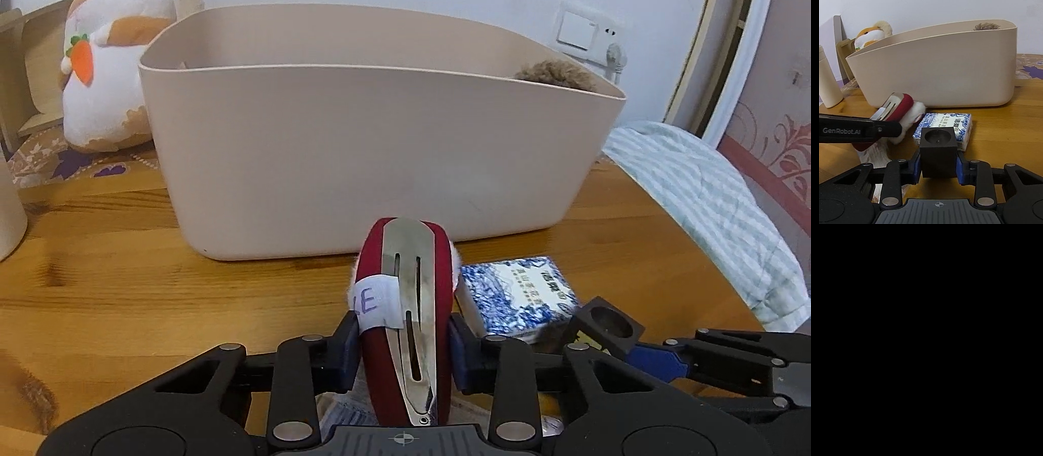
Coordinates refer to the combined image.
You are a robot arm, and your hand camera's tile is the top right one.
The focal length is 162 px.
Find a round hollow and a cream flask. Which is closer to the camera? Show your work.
Round hollow: pixel (938, 137), depth ≈ 13.6 cm
Cream flask: pixel (823, 78), depth ≈ 34.1 cm
Compare the depths: 13.6 < 34.1
Closer to the camera: round hollow
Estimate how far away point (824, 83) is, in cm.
34.9
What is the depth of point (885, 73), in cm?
23.1
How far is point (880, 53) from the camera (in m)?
0.207
